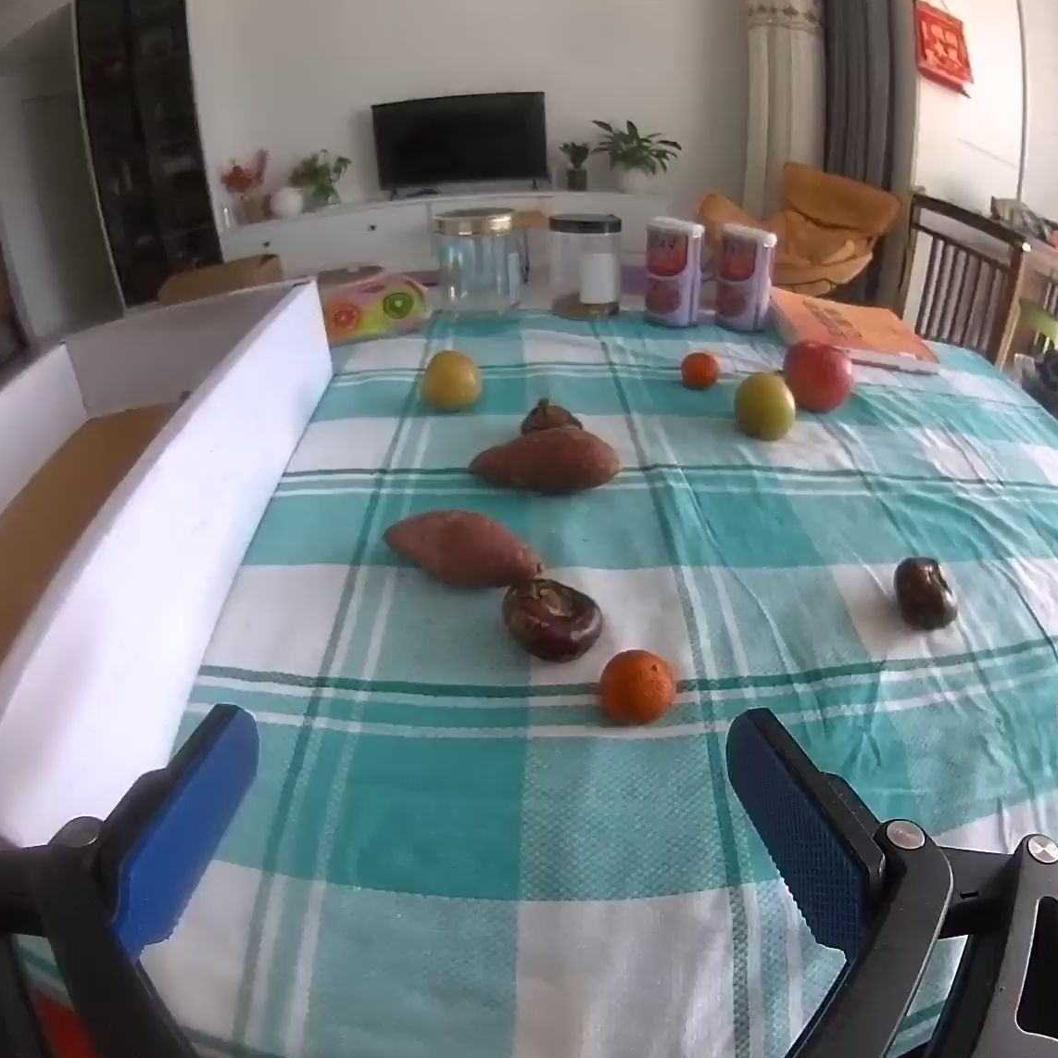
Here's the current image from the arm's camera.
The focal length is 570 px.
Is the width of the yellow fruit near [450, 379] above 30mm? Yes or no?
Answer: yes
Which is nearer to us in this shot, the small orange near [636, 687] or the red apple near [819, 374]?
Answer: It looks like the small orange is nearer.
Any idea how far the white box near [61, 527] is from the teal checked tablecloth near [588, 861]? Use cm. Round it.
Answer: Roughly 43cm in a straight line.
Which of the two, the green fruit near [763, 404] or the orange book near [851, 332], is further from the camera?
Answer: My answer is the orange book.
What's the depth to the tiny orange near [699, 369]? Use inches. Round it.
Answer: I'd say 18in.
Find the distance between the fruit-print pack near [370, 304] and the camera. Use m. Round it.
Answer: The depth is 0.58m.
